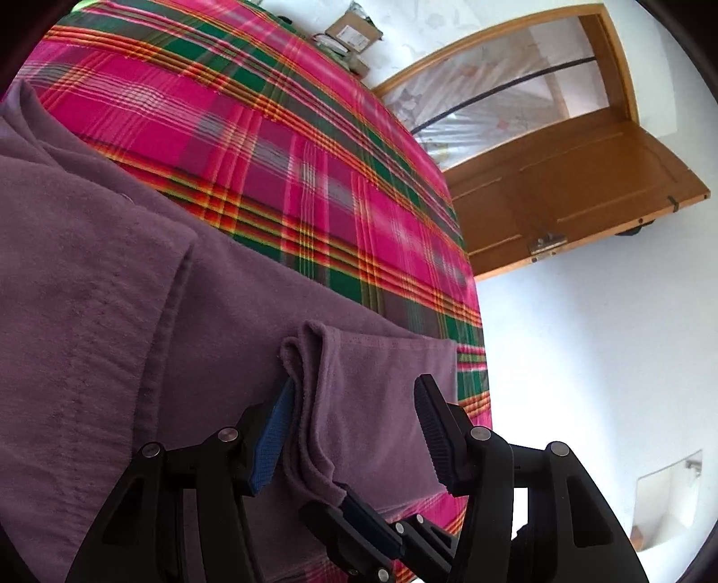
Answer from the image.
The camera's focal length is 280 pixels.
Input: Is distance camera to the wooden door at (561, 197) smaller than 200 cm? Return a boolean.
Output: true
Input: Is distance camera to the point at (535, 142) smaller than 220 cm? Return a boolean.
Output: true
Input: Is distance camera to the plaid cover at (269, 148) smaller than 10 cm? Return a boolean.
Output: false
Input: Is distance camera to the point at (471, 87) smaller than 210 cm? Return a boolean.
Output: true
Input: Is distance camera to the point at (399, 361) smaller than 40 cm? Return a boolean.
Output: true
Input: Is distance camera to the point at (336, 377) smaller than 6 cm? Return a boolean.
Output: false
